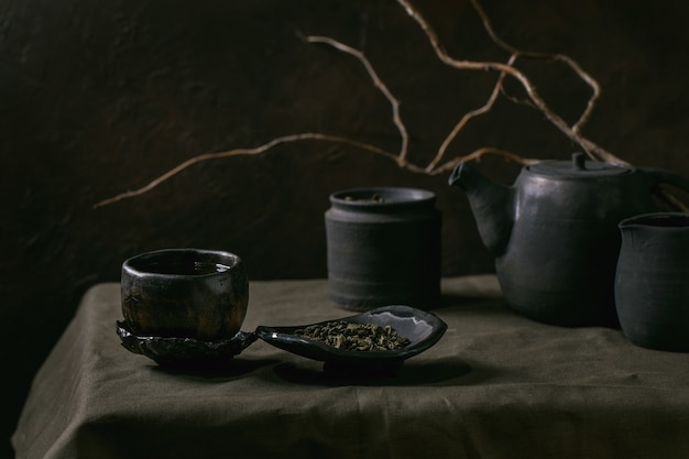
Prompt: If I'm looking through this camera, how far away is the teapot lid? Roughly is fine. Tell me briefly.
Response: Estimated at 1.12 m.

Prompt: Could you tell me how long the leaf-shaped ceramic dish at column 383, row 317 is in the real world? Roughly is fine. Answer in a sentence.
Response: I'd say 0.13 m.

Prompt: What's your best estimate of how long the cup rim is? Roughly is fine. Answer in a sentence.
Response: My estimate is 0.08 m.

